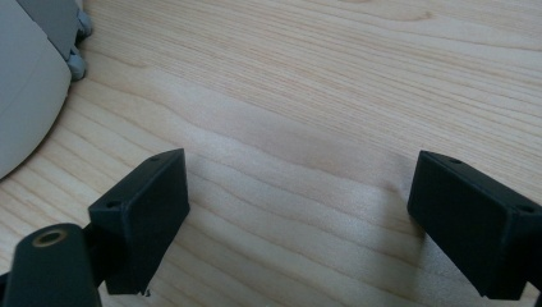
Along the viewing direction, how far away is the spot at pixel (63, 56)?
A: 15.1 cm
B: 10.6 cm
A
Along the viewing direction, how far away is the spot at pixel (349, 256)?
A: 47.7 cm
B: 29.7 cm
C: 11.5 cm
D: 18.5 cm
C
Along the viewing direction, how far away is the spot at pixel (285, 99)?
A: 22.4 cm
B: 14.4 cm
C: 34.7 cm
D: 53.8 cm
B
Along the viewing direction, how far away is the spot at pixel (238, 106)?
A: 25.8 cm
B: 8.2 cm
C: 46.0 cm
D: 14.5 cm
D
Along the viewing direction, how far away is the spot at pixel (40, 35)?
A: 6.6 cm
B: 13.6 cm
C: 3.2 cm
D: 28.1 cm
B
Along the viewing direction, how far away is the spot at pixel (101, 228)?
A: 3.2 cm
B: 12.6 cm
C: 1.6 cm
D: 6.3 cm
D
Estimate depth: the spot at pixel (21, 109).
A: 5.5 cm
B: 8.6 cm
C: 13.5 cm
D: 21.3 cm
C
